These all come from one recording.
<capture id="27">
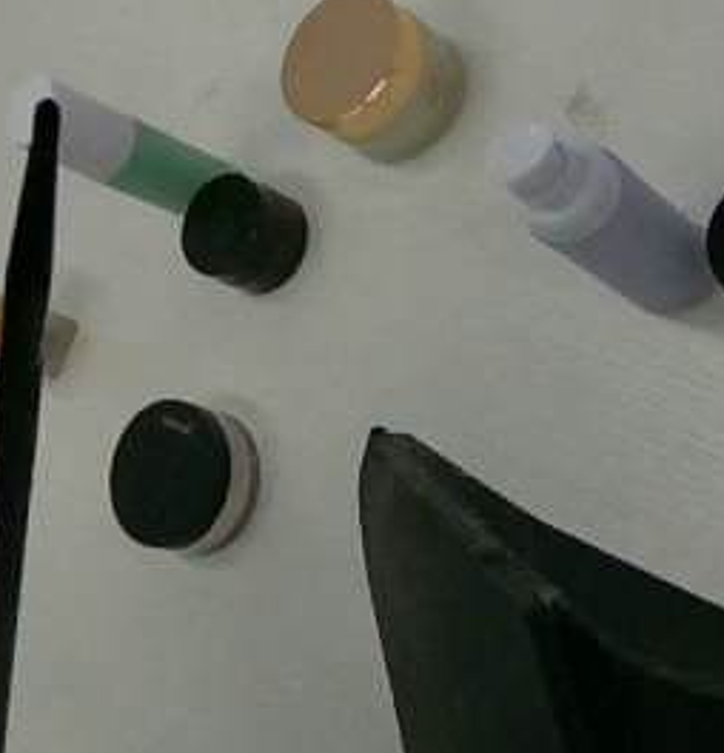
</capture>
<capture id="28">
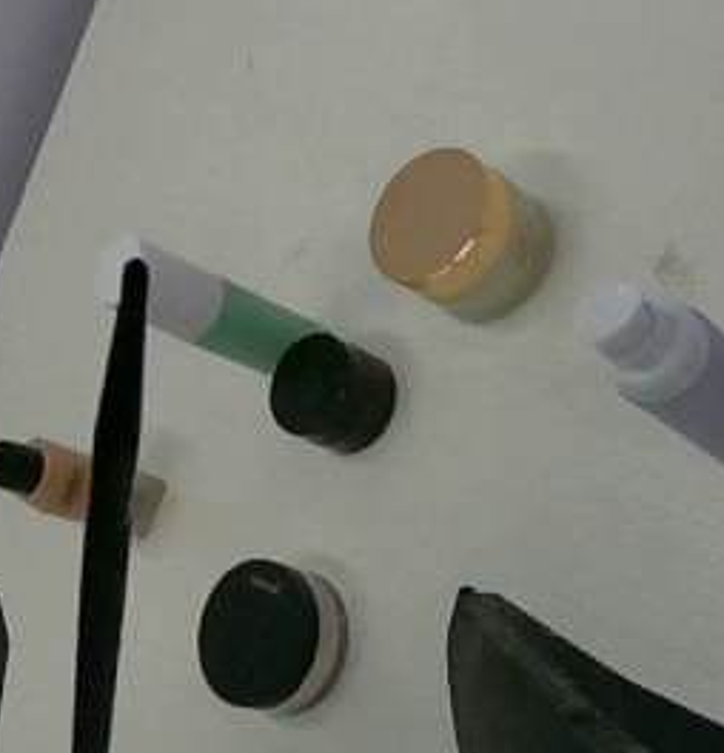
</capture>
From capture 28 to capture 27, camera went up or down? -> down
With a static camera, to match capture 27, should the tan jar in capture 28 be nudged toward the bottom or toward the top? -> toward the top
